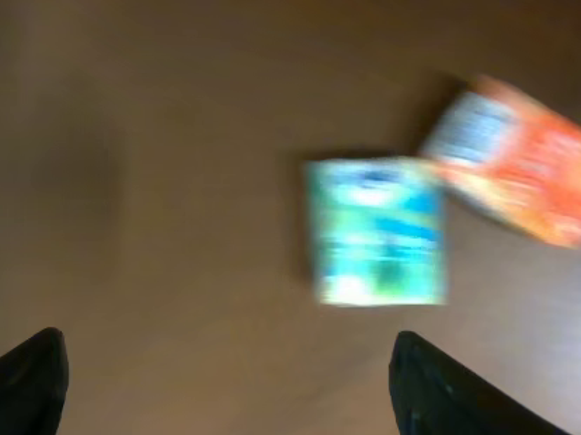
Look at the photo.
Measured along the approach axis, the fingertips are short of the red packet at (536, 173) by 137 mm.
The left-right offset of the red packet at (536, 173) with respect to the end effector is 154 mm to the right.
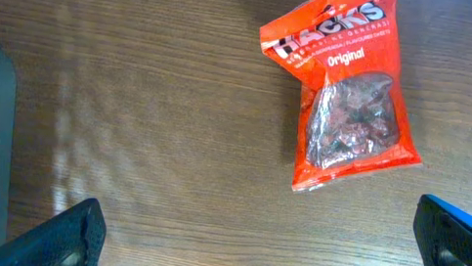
Measured along the approach axis, the fingertips are short of the red bag at (331, 41) by 150 mm.
The left-right offset of the red bag at (331, 41) with respect to the end effector is 50 mm to the right.
